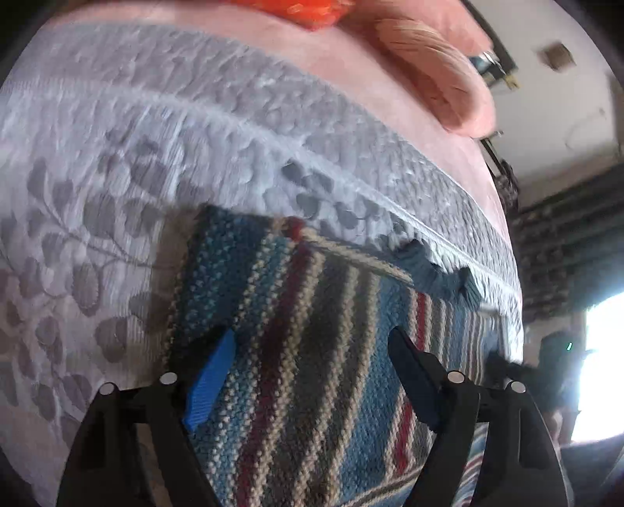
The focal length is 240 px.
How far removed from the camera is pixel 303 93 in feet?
0.689

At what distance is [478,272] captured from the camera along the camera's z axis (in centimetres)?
34.6

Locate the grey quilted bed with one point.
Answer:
(117, 156)

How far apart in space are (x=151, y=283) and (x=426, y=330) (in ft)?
0.671

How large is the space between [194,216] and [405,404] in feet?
0.660

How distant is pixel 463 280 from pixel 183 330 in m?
0.321

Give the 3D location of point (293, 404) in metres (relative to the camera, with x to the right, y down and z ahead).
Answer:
(-0.011, 0.076, 0.113)

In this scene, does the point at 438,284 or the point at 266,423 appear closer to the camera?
the point at 266,423

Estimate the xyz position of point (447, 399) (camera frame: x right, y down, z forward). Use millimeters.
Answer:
(47, 47, 64)

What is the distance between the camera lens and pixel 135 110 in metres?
0.110

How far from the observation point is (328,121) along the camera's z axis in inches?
8.58

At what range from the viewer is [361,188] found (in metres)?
0.213

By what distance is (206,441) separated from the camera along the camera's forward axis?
0.274 feet

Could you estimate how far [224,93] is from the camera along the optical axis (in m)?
0.156

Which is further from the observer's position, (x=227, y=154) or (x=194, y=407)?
(x=227, y=154)

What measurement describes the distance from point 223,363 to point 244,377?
20 millimetres

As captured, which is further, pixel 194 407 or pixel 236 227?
pixel 236 227

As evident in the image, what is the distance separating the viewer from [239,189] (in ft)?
0.476
